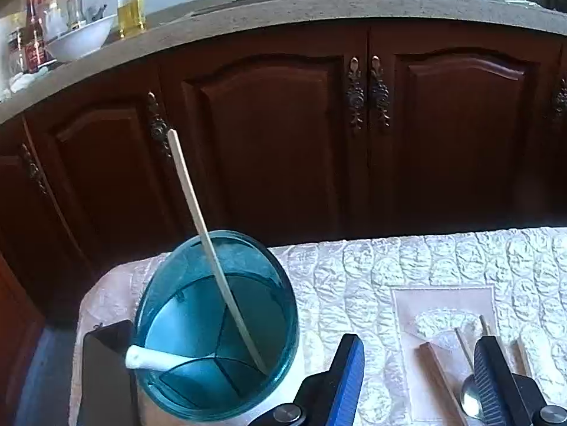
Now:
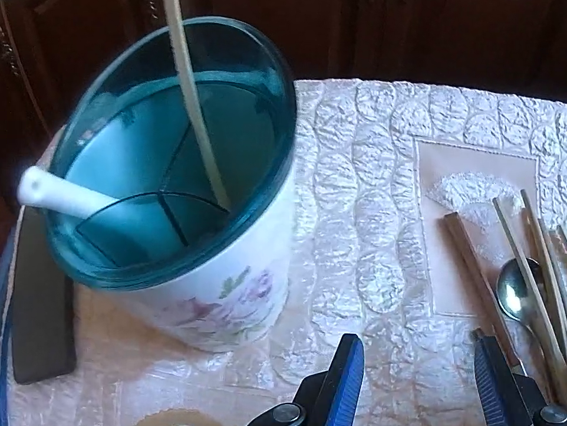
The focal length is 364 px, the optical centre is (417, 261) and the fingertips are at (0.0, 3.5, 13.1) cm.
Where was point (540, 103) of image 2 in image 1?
[493, 236]
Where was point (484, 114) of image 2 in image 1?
[444, 258]
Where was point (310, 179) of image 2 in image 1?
[316, 326]
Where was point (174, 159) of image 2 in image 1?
[221, 333]
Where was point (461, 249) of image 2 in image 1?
[432, 370]
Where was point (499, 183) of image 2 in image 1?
[461, 313]
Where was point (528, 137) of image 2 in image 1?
[483, 271]
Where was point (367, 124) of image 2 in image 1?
[354, 281]
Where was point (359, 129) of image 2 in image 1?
[348, 285]
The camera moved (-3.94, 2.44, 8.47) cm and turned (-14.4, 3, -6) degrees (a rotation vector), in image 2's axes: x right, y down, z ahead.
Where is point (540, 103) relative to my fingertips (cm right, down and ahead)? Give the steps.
Match in image 1: (493, 236)
Lens distortion: too large to triangulate
Estimated depth ≈ 28.6 cm
Right of the camera ≈ 10.8 cm
Down from the camera ≈ -13.9 cm
Offset = (right, down, depth) − fingertips = (10.8, -13.9, 28.6) − (0.0, 3.5, 13.1) = (10.8, -17.4, 15.5) cm
If I closed now, would that point be between the fingertips? no
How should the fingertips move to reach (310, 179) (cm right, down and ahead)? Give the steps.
Match in image 1: (316, 326)
Lens distortion: too large to triangulate
Estimated depth ≈ 24.8 cm
Right of the camera ≈ -7.6 cm
Down from the camera ≈ -5.9 cm
Offset = (right, down, depth) − fingertips = (-7.6, -5.9, 24.8) − (0.0, 3.5, 13.1) = (-7.6, -9.4, 11.7) cm
If I closed now, would that point be between the fingertips? no
